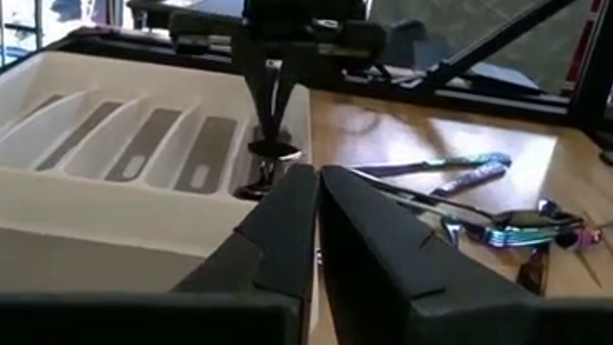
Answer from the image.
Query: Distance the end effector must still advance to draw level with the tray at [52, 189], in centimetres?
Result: 24.4
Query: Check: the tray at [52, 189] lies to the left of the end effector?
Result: yes
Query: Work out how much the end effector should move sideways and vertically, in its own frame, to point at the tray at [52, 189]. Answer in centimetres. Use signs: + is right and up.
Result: (-16.2, -13.5)
